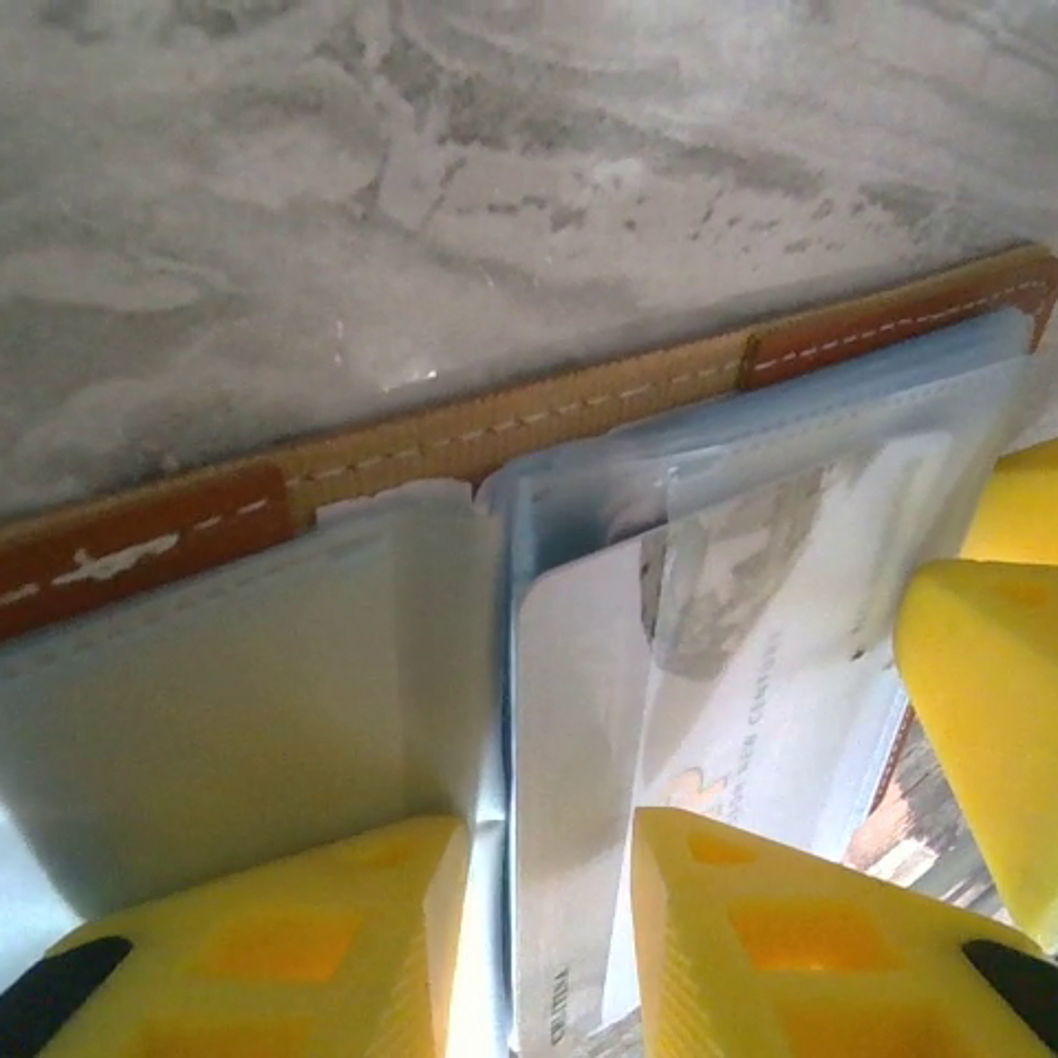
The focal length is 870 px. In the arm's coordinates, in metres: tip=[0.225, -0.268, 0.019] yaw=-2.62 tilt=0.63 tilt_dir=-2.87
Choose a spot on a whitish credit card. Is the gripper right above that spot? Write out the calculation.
Whitish credit card: at (574, 706)
Where the gripper would land: (541, 853)
Gap right in the image ≈ 0.004 m
Gap up in the image ≈ 0.019 m
Image right, in the arm's axes = (cos(yaw), sin(yaw)) = (cos(-2.62), sin(-2.62)) = (-0.867, -0.498)
Image up, in the arm's axes = (-sin(yaw), cos(yaw)) = (0.498, -0.867)
Move = gap right * image right + gap up * image up = 0.004 * (-0.867, -0.498) + 0.019 * (0.498, -0.867) = (0.006, -0.018) m
Target = tip + move = (0.225, -0.268) + (0.006, -0.018) = (0.231, -0.286) m
Distance to move = sqrt(0.006^2 + (-0.018)^2) = 0.019 m
Lined up (within 0.02 m)? 0.019 < 0.02, so yes
